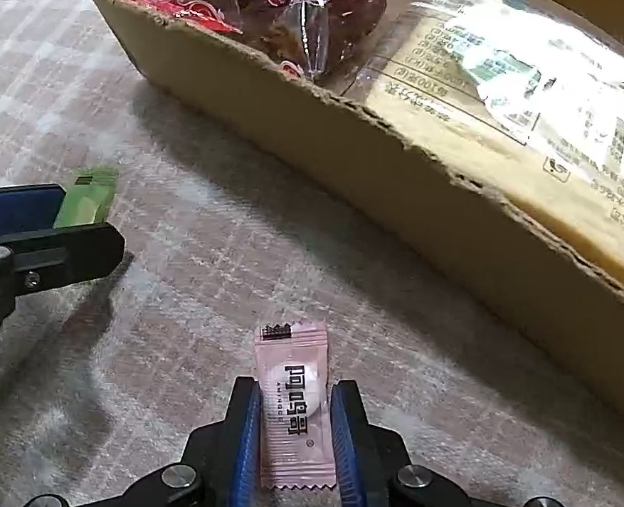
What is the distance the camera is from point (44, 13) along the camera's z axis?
208 millimetres

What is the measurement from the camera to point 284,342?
12.8 cm

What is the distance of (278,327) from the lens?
130 millimetres

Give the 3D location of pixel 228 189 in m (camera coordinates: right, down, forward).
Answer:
(-0.028, -0.022, 0.149)

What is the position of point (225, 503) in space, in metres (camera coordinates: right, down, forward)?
(-0.015, 0.045, 0.069)

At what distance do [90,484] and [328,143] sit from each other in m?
0.129

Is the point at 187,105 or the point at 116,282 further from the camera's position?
the point at 187,105

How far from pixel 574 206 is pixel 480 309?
47mm

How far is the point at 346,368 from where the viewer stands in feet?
0.412

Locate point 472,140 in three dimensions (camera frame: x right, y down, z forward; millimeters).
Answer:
(41, -29, 104)

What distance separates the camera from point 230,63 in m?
0.095

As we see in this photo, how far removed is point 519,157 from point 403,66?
44 mm

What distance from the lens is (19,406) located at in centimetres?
12.9

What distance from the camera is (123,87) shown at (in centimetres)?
17.2

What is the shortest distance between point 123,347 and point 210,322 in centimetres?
3.2

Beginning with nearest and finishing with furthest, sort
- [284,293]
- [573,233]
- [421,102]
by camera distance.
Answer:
[573,233] → [421,102] → [284,293]

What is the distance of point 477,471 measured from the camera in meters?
0.111

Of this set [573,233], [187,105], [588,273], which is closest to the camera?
[588,273]

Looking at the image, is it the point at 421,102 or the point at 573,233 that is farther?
the point at 421,102

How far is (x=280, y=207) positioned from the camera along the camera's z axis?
0.144 metres

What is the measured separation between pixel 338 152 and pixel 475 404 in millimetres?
81

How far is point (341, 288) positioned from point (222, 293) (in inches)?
1.48
